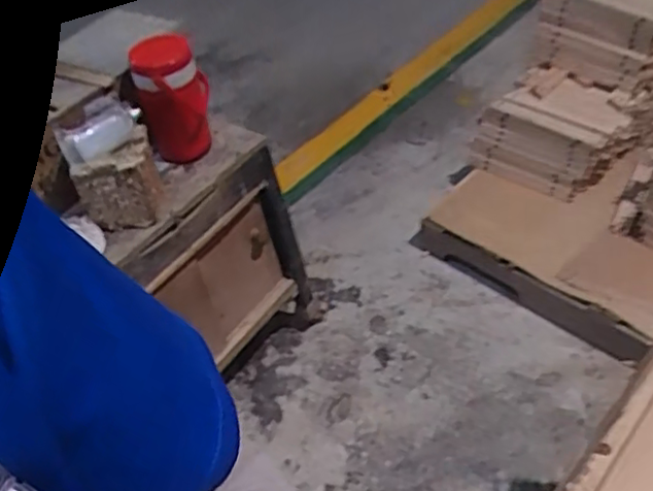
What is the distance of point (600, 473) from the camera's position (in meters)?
0.55

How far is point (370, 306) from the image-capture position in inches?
66.07

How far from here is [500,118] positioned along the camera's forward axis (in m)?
1.75

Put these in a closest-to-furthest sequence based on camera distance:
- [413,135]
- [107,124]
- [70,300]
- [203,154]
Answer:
[70,300] → [107,124] → [203,154] → [413,135]

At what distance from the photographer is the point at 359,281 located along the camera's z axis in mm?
1715

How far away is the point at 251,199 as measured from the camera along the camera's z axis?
1.32 meters

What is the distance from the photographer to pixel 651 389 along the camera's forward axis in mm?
587

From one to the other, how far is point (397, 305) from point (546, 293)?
1.129 feet

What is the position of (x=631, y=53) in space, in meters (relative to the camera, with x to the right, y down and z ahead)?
(0.703, -0.442, 1.588)

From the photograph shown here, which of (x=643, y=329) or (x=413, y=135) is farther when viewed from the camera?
(x=413, y=135)

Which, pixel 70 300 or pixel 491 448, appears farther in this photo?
pixel 491 448

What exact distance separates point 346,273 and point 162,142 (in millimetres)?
656

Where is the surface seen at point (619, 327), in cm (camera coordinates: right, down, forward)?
(62.1, 17.4, 146.4)

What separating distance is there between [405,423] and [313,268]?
49.0 cm

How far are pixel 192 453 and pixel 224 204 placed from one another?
97.3cm

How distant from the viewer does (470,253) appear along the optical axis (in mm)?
1691

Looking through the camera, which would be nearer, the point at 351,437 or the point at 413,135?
the point at 351,437

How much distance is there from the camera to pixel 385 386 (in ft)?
5.03

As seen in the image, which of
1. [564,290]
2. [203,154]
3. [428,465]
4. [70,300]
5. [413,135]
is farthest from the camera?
[413,135]

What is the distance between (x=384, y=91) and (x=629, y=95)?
85.8 centimetres

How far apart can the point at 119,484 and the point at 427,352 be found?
4.419 ft

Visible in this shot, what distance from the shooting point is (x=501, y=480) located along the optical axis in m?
1.36

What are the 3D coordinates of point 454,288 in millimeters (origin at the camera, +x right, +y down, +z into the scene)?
(314, 105, 1687)
